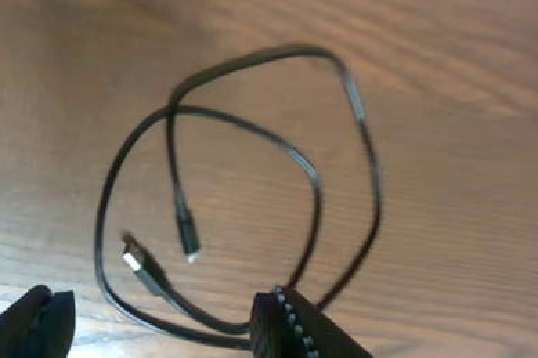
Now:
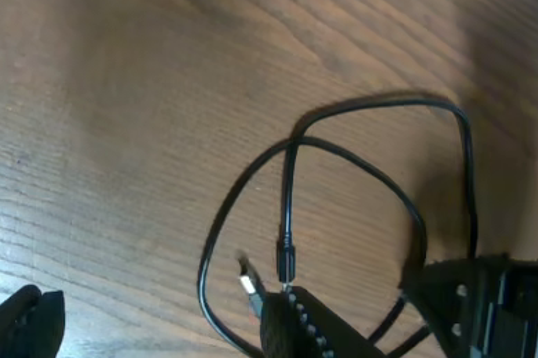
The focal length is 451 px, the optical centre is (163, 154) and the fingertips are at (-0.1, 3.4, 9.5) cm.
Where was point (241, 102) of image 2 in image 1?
[110, 87]
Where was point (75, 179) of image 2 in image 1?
out of view
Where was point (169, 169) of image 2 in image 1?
[49, 165]
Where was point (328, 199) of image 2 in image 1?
[220, 166]
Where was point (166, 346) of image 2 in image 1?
[82, 341]
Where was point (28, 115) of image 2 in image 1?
out of view
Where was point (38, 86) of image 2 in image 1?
out of view
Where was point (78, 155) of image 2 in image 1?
out of view
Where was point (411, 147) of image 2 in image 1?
[292, 100]
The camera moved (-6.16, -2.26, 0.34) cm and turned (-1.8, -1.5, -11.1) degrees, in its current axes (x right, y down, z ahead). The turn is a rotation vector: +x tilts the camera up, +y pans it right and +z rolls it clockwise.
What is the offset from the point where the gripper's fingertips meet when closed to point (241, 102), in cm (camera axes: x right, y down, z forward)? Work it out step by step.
Same point in image 1: (110, 87)
Lens distortion: small
Without the rotation = (110, 87) rotated by (1.8, 1.5, 11.1) degrees = (137, 65)
Parallax in x = 137 - 241 = -104 px
Pixels from centre = 137 - 163 = -26 px
Depth = (focal length * move right - pixels from centre * move ahead) / parallax = (451 * (-6.16) - (-26) * 0.34) / (-104) = (-2778.16 - (-8.84)) / (-104) = -2769.32 / (-104) = 26.6 cm
Right of the camera = (x - centre x) * depth / focal length = (241 - 163) * 26.6 / 451 = 4.6 cm
Down from the camera = (y - centre y) * depth / focal length = (102 - 154) * 26.6 / 451 = -3.1 cm
From the fingertips = (right, down, depth) - fingertips = (4.6, -3.1, 26.6) - (-0.1, 3.4, 9.5) = (4.7, -6.5, 17.1) cm
If I closed now, would that point be between the fingertips? no
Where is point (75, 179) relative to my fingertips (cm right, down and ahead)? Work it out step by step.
Same point in image 1: out of view, so can't triangulate
Estimated depth ~ 24.5 cm
Right of the camera = (x - centre x) * depth / focal length = (75 - 163) * 24.5 / 451 = -4.8 cm
Down from the camera = (y - centre y) * depth / focal length = (179 - 154) * 24.5 / 451 = 1.4 cm
From the fingertips = (right, down, depth) - fingertips = (-4.8, 1.4, 24.5) - (-0.1, 3.4, 9.5) = (-4.7, -2.0, 15.0) cm
If I closed now, would that point be between the fingertips? no
